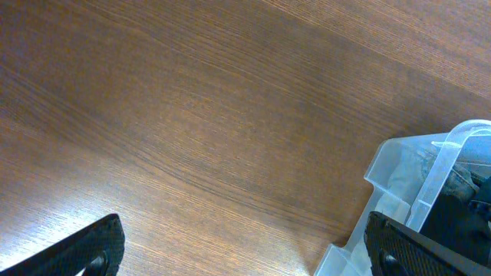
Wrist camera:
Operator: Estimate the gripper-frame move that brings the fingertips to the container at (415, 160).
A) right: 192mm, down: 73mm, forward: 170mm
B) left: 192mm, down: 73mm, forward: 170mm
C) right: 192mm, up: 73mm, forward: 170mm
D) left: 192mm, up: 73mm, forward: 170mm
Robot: A
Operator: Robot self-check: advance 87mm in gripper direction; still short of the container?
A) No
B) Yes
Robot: B
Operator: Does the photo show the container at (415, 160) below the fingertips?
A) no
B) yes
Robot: A
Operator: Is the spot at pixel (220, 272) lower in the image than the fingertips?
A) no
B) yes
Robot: B
